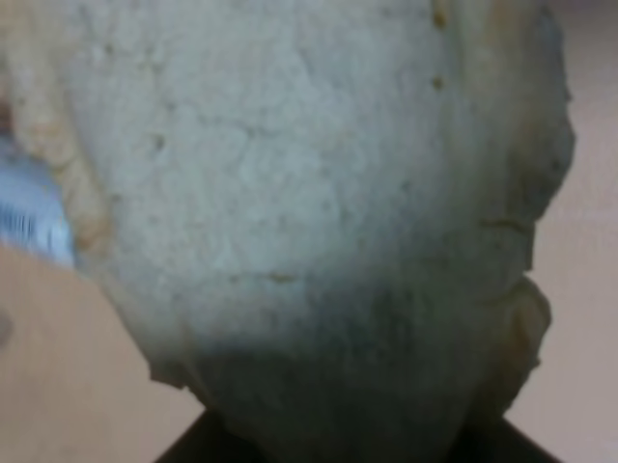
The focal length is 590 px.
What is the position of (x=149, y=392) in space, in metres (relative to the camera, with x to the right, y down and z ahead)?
(-0.087, 0.090, 0.325)

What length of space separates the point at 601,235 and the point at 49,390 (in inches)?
11.67

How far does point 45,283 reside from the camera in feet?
1.085

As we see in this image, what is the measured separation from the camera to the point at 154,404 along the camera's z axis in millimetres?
325

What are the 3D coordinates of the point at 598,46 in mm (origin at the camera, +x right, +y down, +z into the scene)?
(131, -82, 267)

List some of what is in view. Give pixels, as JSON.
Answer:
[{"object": "loaf", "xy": [309, 192]}, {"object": "white bottle", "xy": [24, 216]}]

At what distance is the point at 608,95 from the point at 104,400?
298 mm

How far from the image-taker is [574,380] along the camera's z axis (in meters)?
0.291

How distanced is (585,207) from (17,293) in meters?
0.303

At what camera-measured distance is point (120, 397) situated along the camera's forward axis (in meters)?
0.326

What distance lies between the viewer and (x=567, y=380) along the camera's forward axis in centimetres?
29.2

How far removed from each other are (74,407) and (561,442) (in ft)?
0.845

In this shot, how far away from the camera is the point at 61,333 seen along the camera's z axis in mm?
326

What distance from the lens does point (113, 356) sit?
32.4 cm

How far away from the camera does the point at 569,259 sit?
0.282 m
